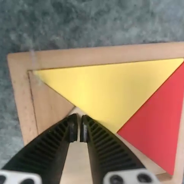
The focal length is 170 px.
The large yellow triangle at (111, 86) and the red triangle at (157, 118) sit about 4.5 centimeters from each other.
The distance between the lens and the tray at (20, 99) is 10.7 centimeters.
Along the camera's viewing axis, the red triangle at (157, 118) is 13.0 centimeters out.
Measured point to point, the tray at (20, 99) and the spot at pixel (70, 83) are 3.3 centimeters apart.
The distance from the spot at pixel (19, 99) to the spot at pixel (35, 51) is 3.2 centimeters.
